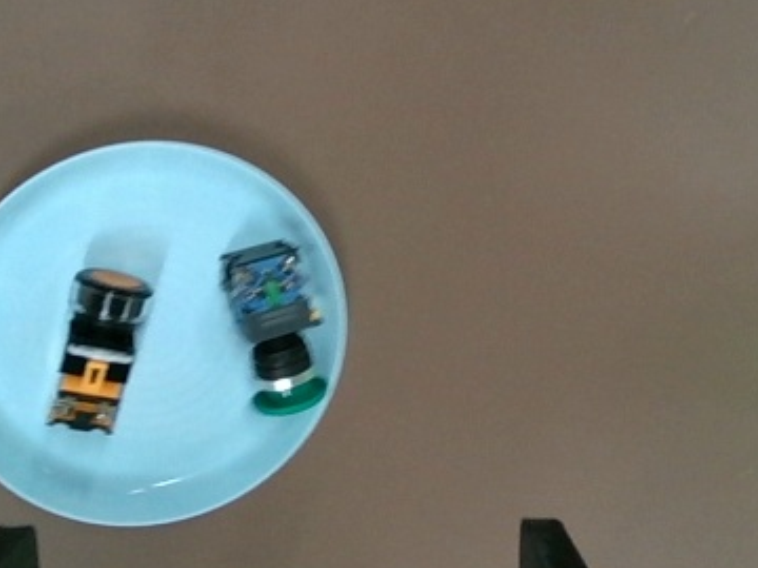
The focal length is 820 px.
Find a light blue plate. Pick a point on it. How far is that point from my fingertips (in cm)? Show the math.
Where the fingertips would meet: pixel (283, 538), depth ≈ 16.4 cm
Light blue plate: pixel (152, 209), depth ≈ 37.9 cm
Forward = object depth - fingertip depth = 37.9 - 16.4 = 21.5 cm
Right of the fingertips ≈ -7.4 cm
Down from the fingertips ≈ -7.2 cm
Straight-line distance = √(forward² + right² + down²) = √(21.5² + (-7.4)² + (-7.2)²) = 23.9 cm
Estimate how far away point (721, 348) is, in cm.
50.8
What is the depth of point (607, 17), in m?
0.439
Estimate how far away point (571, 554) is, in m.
0.134
